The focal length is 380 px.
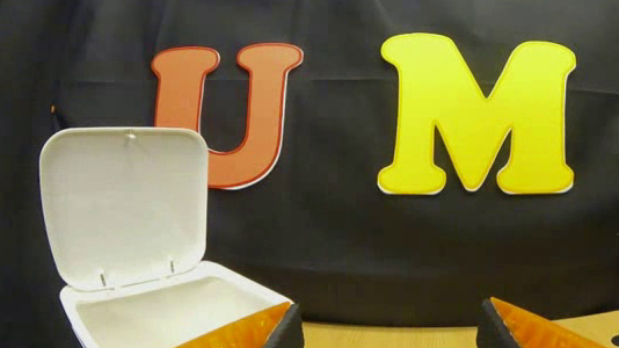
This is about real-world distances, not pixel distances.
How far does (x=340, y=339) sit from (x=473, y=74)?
24.28 inches

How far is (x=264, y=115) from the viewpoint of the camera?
659 millimetres

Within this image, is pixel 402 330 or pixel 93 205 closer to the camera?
pixel 93 205

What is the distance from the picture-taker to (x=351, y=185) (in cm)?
63.5

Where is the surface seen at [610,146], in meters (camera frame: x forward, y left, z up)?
(0.487, -0.516, 0.048)

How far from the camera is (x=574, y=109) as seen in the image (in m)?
0.511

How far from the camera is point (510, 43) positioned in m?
0.531

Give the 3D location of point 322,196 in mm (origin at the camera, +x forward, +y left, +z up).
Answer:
(652, -23, -45)

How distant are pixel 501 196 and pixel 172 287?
1.736ft

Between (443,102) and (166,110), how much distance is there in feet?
1.746

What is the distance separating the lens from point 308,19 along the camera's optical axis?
0.617 meters

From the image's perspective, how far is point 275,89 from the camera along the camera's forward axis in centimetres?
64.8

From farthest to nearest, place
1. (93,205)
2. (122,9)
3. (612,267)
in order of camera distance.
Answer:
(122,9) → (612,267) → (93,205)

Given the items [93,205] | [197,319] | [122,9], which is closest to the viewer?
[93,205]

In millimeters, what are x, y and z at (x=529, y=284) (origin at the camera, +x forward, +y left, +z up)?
(575, -394, -246)

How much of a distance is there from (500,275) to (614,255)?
245 mm

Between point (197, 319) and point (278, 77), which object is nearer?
point (197, 319)

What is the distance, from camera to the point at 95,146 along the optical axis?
336mm

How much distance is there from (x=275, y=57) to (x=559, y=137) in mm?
531

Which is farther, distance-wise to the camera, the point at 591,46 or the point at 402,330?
the point at 402,330

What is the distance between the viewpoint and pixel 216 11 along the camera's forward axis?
0.660 m

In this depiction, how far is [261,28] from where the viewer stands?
0.641 meters

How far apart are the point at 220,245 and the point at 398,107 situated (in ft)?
1.483
